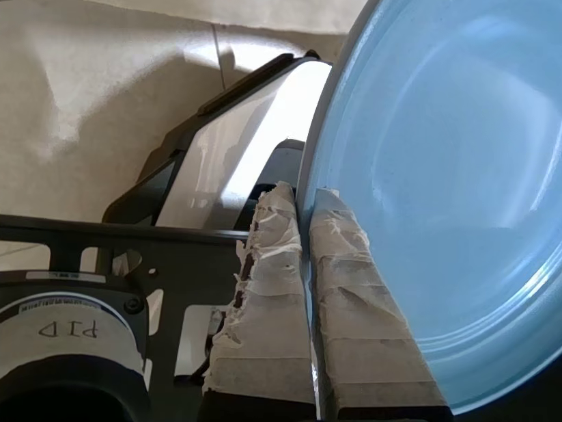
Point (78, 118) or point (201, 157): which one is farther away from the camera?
Point (78, 118).
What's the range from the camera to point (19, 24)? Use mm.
~581 millimeters.
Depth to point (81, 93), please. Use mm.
~636 millimeters.
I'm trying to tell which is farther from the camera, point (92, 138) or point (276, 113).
Point (92, 138).
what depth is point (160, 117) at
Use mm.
~690 millimeters.
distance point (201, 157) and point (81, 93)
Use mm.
~256 millimeters.
